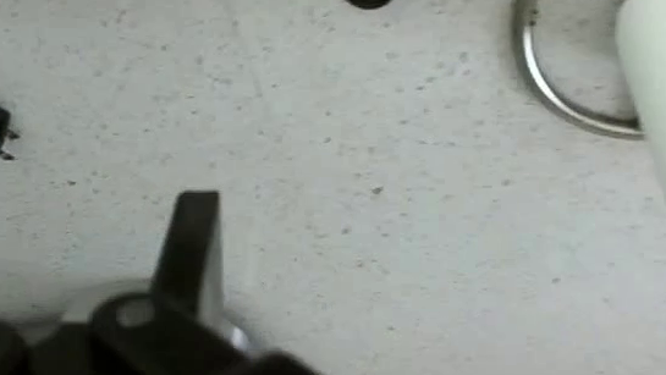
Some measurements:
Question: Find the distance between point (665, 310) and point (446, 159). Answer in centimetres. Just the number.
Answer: 17.5

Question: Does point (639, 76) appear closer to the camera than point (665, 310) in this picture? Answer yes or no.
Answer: yes

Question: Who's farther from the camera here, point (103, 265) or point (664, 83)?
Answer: point (103, 265)

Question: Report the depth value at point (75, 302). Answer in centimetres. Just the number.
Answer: 57.0

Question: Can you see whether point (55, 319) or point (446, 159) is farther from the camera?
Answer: point (55, 319)

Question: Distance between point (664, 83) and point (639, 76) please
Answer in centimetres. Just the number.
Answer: 2.0

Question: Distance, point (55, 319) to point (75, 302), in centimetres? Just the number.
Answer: 2.6

